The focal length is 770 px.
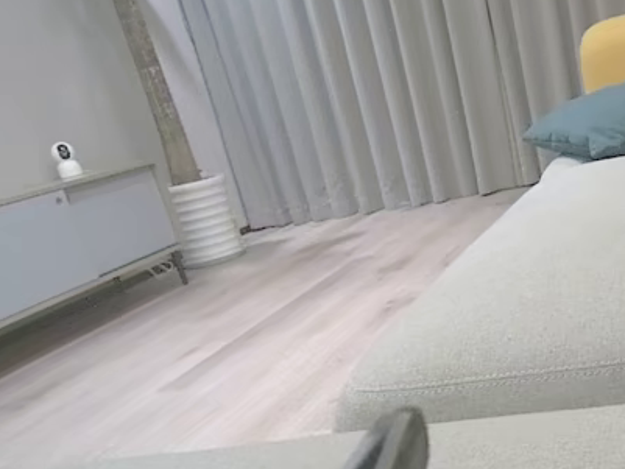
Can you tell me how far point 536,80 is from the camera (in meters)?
3.771

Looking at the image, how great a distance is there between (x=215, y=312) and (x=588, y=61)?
1617 millimetres

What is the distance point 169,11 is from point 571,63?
196.4 centimetres

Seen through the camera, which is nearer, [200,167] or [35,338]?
[35,338]

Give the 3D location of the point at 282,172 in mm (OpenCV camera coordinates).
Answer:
(-136, -321, 4477)

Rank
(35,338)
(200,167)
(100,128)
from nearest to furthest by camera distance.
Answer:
(35,338), (100,128), (200,167)

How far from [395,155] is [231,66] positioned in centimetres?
93.3

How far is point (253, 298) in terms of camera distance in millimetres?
2887

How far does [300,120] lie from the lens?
4357 millimetres

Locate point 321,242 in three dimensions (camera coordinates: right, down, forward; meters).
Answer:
(0.045, 0.036, 3.684)

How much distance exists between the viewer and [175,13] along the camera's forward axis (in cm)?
439.3

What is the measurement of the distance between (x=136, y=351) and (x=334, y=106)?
6.741 feet

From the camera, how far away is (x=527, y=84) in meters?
3.793

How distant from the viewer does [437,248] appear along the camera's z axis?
9.727ft

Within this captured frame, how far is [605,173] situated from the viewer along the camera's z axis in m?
1.343

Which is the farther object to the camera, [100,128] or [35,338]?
[100,128]

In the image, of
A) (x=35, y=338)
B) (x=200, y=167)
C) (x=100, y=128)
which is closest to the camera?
(x=35, y=338)

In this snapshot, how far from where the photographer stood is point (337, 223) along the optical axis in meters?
4.156

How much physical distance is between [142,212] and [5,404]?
1135mm

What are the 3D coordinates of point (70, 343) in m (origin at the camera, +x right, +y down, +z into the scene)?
(-0.791, 0.386, 2.970)

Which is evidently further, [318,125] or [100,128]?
[318,125]

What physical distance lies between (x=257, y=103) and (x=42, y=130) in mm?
1233

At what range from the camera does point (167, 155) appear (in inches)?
154.91
